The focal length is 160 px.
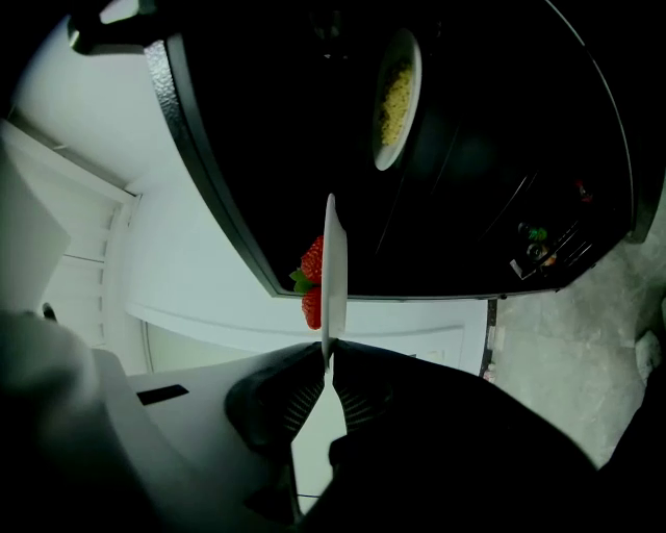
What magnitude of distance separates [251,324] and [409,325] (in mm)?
723

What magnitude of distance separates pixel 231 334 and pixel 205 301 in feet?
0.74

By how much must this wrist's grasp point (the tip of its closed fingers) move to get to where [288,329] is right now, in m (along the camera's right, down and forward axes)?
(-0.192, 0.227, 0.544)

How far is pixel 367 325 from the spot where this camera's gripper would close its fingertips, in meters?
0.60

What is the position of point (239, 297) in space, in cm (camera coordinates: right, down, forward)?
(-44.1, 14.8, 66.7)

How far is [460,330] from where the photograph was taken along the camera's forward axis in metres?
0.65

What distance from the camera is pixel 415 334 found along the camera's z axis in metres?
0.65

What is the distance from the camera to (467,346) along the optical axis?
63.9 centimetres

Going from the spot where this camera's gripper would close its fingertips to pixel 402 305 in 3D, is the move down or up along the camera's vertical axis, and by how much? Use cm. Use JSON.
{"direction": "down", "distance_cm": 12.4}

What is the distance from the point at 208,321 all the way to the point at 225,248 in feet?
1.27

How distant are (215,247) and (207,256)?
0.235 ft

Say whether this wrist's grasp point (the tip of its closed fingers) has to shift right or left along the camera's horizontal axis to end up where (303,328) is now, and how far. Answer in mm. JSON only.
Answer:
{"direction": "left", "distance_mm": 126}

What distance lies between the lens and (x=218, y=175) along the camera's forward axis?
0.09 m

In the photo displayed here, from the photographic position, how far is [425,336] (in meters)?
0.65

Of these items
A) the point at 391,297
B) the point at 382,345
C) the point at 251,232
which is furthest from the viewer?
the point at 382,345

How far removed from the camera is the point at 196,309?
26.26 inches

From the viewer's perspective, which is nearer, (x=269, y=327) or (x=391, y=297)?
(x=391, y=297)

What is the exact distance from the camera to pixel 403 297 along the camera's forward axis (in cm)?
25.5

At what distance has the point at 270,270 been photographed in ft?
0.66

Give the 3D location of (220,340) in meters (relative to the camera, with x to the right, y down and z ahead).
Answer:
(-0.571, 0.377, 0.645)

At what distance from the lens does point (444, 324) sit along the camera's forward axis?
649 mm

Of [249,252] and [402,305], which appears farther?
[402,305]

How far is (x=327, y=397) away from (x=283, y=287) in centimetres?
83.7

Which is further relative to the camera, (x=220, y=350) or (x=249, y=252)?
(x=220, y=350)

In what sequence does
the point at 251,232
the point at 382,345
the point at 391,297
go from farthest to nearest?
the point at 382,345
the point at 391,297
the point at 251,232

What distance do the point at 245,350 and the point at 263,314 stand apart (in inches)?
8.35

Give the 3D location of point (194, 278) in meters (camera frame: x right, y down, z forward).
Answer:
(-0.751, 0.069, 0.682)
